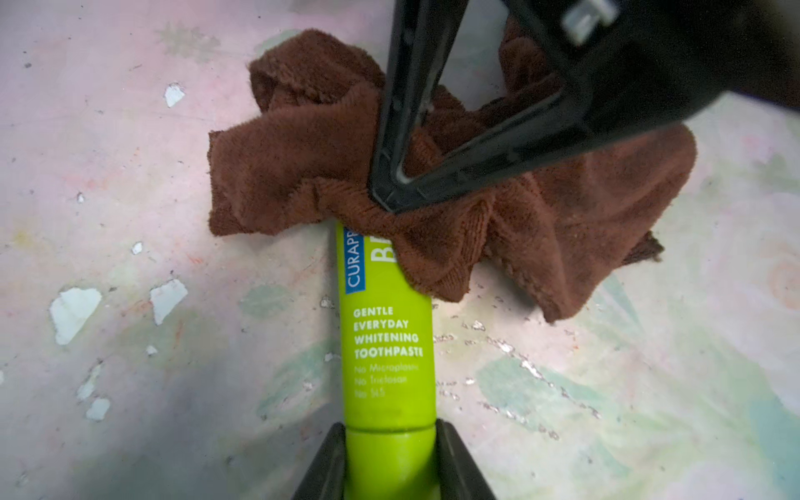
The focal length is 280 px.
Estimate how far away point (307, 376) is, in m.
0.10
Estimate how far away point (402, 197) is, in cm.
8.5
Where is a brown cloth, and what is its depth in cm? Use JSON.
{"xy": [562, 223], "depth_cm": 10.0}
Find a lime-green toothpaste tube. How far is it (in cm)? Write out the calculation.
Location: (387, 321)
Edges: (342, 363), (433, 360)
Apparent span = √((433 - 342)² + (363 - 360)²) = 91 px
Actual span ≈ 2.9 cm
Depth = focal length · actual span / apparent span = 280 · 2.9 / 91 = 8.9 cm
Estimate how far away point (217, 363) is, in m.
0.10
